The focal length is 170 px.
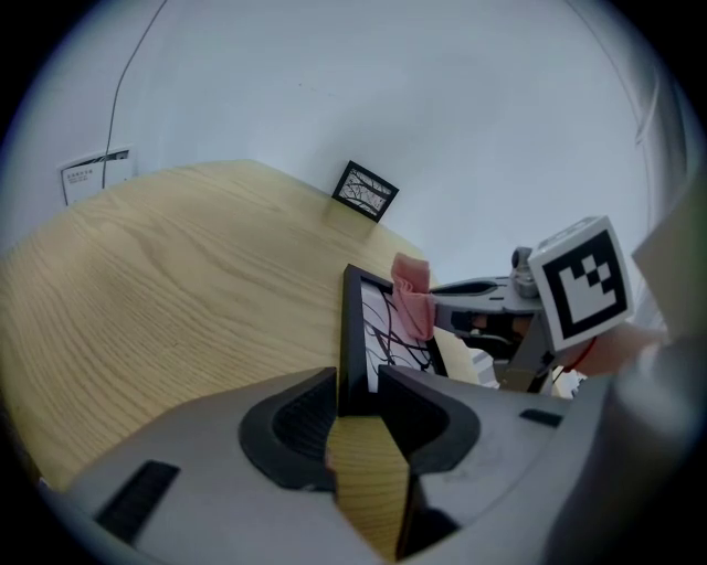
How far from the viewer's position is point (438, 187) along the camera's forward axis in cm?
38.5

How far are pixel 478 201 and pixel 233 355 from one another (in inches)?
23.43

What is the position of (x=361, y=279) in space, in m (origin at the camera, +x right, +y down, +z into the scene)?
(0.009, -0.004, 0.194)

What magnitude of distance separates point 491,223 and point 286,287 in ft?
1.911

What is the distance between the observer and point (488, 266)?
495mm

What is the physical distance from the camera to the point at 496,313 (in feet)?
0.340

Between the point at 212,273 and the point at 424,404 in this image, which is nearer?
the point at 424,404

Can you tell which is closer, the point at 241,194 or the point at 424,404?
the point at 424,404

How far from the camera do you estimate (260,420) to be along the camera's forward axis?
42 mm

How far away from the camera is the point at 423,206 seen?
42.1 cm

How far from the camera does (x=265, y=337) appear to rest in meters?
0.103

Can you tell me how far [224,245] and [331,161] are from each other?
37.4 centimetres

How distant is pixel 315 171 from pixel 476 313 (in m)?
0.472

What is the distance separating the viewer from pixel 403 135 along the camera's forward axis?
322 millimetres

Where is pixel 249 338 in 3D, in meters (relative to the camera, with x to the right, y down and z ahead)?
(-0.069, 0.036, 0.096)

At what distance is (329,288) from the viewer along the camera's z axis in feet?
0.554

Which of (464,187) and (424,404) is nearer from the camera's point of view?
(424,404)
